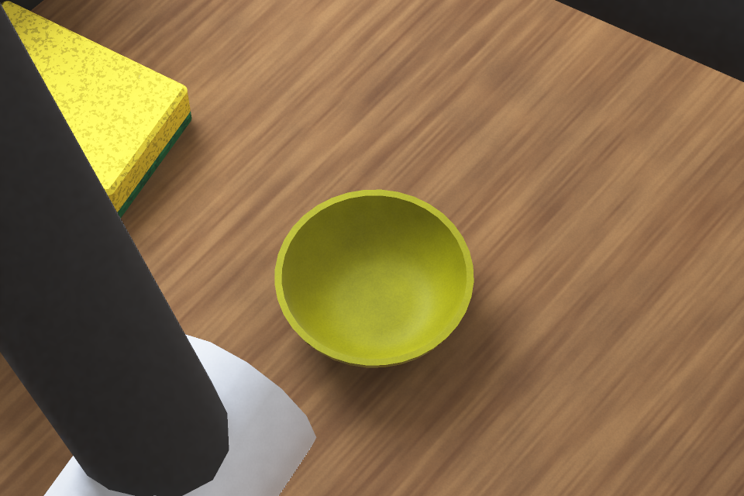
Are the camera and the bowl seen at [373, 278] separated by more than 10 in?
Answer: yes
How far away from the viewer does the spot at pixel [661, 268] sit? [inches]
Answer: 33.3
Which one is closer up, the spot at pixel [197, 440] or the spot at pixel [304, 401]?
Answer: spot at pixel [197, 440]
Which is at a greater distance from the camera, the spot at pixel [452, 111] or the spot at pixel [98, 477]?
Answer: spot at pixel [452, 111]
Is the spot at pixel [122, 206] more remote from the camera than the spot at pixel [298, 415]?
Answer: yes
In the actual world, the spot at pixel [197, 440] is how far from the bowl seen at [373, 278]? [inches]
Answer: 9.5
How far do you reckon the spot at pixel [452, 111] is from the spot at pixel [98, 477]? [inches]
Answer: 13.0
